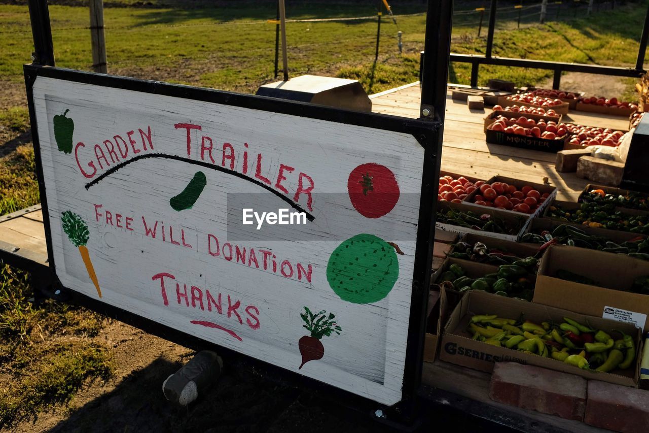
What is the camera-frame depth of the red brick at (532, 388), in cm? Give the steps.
Opposite edges: (491, 379), (585, 400)
Real size parallel to the image plane ≈ 36.5 cm
Size in the image = √((585 − 491)² + (400 − 379)²) = 96 px
Focal length ≈ 610 px
Depth = focal length × real size / size in the image = 610 × 36.5 / 96 = 231.9 cm
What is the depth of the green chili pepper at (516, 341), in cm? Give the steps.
Opposite edges: (506, 347), (522, 335)
Real size parallel to the image plane ≈ 8.6 cm
Size in the image = √((522 − 506)² + (347 − 335)²) = 20 px
Depth = focal length × real size / size in the image = 610 × 8.6 / 20 = 262.3 cm
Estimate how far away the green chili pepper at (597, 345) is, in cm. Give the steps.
Opposite edges: (585, 348), (613, 343)
Real size parallel to the image plane ≈ 12.3 cm
Size in the image = √((613 − 585)² + (348 − 343)²) = 28 px
Depth = focal length × real size / size in the image = 610 × 12.3 / 28 = 268.0 cm
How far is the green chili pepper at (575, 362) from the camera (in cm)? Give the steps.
Opposite edges: (565, 358), (589, 366)
Real size parallel to the image plane ≈ 10.0 cm
Size in the image = √((589 − 565)² + (366 − 358)²) = 25 px
Depth = focal length × real size / size in the image = 610 × 10.0 / 25 = 244.0 cm
